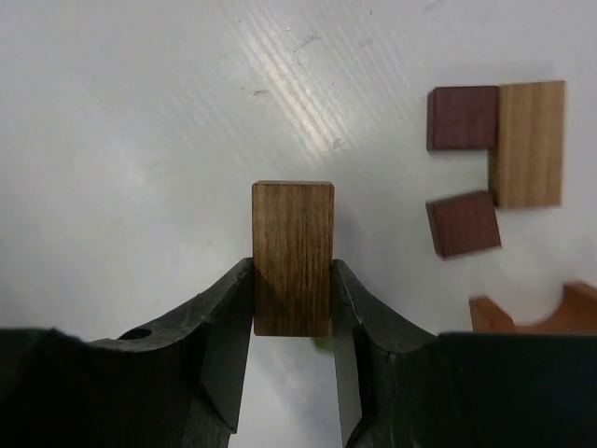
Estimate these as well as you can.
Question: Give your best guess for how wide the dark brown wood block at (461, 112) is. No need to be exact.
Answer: Around 31 mm across.

